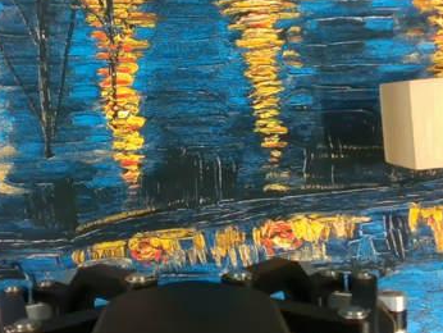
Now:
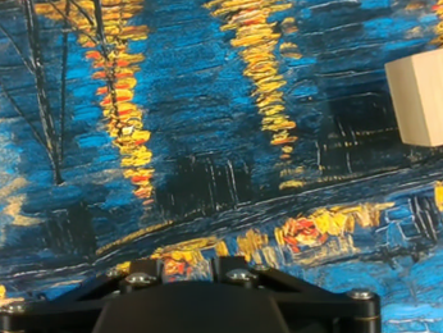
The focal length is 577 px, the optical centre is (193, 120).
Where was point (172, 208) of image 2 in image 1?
[156, 195]
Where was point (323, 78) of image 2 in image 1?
[319, 90]
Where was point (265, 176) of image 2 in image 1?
[251, 176]
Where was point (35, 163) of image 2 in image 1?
[26, 134]
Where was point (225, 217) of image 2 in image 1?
[207, 211]
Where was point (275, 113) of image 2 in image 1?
[270, 117]
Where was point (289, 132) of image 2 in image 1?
[280, 137]
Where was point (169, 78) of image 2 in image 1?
[171, 69]
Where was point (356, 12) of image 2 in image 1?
[360, 30]
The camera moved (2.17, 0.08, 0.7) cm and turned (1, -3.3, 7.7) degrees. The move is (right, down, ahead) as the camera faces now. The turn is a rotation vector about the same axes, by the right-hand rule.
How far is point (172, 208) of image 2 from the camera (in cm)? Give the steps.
Same point in image 1: (156, 195)
Lens distortion: small
With the camera's turn undone = (156, 195) rotated by (-1, 3.3, -7.7) degrees = (200, 207)
Parallax in x = 200 − 172 = 28 px
Pixels from centre = 200 − 193 = 7 px
Depth = (focal length × move right − pixels from centre × move ahead) ÷ parallax = (577 × 2.17 − 7 × 0.7) ÷ 28 = (1252.09 − 4.9) ÷ 28 = 1247.19 ÷ 28 = 44.5 cm
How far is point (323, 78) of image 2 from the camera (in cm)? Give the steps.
Same point in image 1: (319, 90)
Lens distortion: small
With the camera's turn undone = (319, 90) rotated by (-1, 3.3, -7.7) degrees = (349, 81)
Parallax in x = 349 − 323 = 26 px
Pixels from centre = 349 − 193 = 156 px
Depth = (focal length × move right − pixels from centre × move ahead) ÷ parallax = (577 × 2.17 − 156 × 0.7) ÷ 26 = (1252.09 − 109.2) ÷ 26 = 1142.89 ÷ 26 = 44.0 cm
